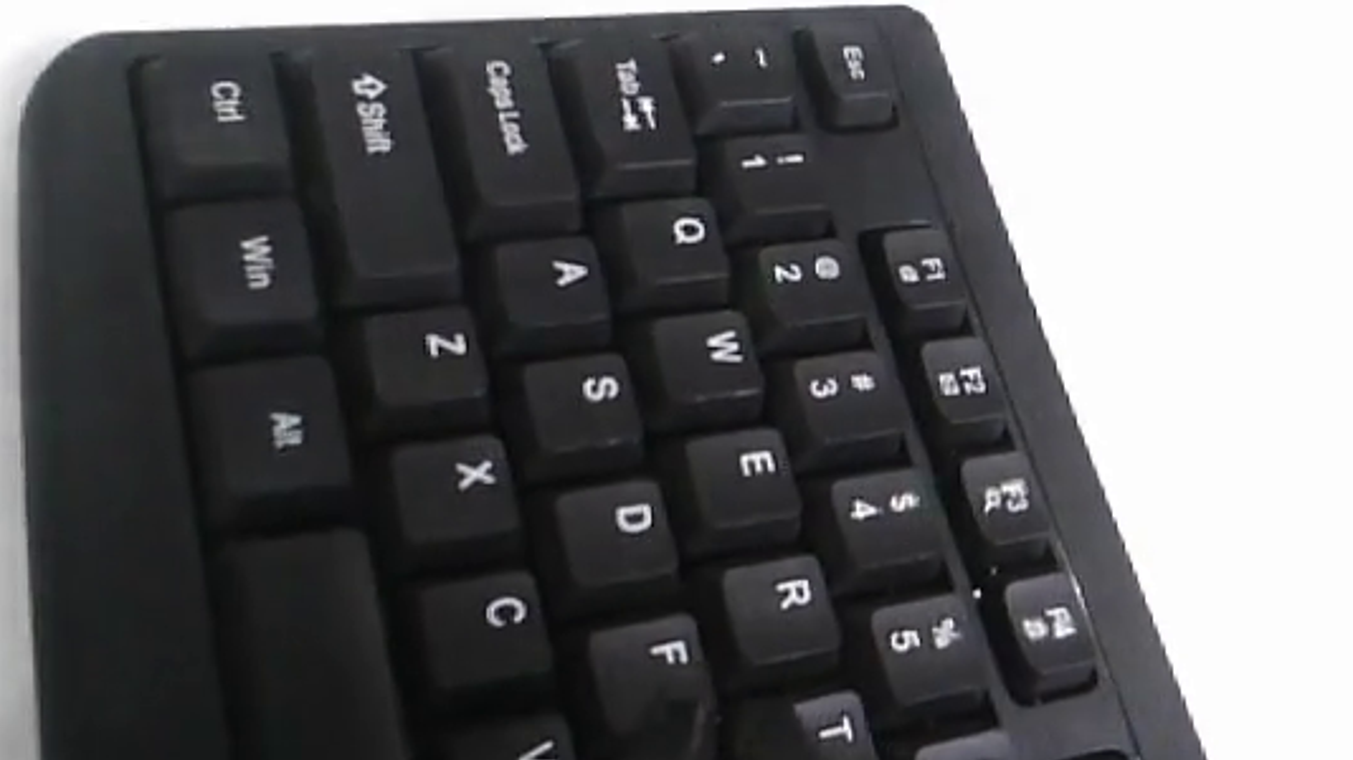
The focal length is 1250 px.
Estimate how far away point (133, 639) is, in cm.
14.8
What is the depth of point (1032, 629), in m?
0.174
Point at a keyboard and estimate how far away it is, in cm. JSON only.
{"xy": [513, 381], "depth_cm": 16.8}
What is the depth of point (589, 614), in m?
0.161
